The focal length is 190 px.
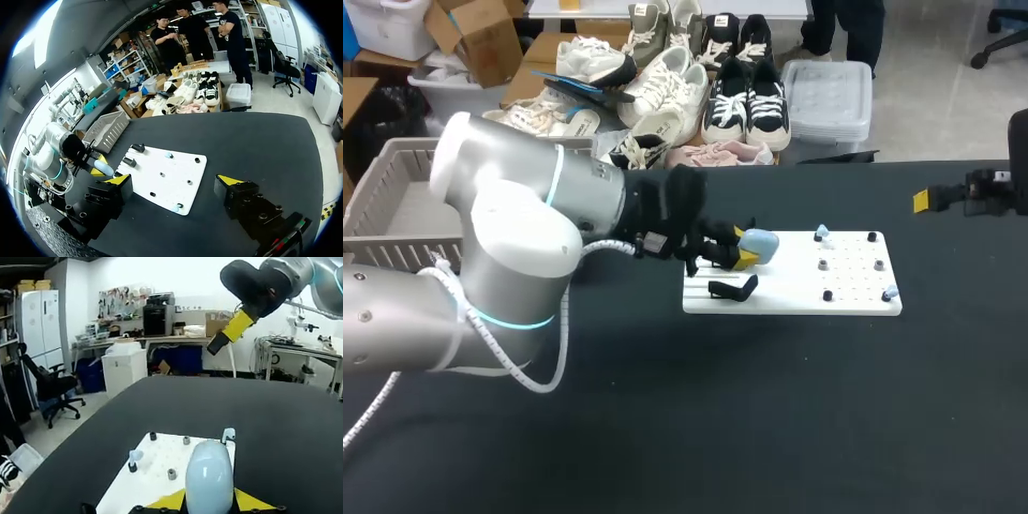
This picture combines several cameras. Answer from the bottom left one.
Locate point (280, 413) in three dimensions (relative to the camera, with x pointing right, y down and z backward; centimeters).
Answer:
(24.9, 5.9, -39.5)

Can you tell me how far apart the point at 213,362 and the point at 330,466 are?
2986 mm

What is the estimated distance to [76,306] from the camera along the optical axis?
10.567ft

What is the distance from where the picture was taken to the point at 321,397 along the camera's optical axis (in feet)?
1.537

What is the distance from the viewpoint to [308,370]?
7.698ft

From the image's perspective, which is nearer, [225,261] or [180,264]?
[225,261]

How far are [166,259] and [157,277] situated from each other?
0.349 meters

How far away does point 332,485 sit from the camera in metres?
0.177

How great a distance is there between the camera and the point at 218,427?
1.199ft

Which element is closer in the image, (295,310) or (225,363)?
(295,310)

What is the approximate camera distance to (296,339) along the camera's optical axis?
2209 mm

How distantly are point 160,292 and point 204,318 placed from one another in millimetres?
903

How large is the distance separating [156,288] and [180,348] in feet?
4.088

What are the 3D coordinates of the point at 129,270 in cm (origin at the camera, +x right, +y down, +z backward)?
(-85.7, -211.2, -307.2)

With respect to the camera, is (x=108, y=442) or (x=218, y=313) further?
(x=218, y=313)

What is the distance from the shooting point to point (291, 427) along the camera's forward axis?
337 mm

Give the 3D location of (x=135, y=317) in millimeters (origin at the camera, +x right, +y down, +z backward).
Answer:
(-655, -1182, -3204)

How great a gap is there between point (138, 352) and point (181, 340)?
610mm

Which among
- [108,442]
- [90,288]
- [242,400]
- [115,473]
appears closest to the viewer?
[115,473]

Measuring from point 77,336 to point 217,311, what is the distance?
250.0 centimetres

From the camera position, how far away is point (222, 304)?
2758 mm

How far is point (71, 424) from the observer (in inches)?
80.68

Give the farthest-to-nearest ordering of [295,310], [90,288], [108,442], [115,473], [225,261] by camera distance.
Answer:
[90,288] → [225,261] → [295,310] → [108,442] → [115,473]
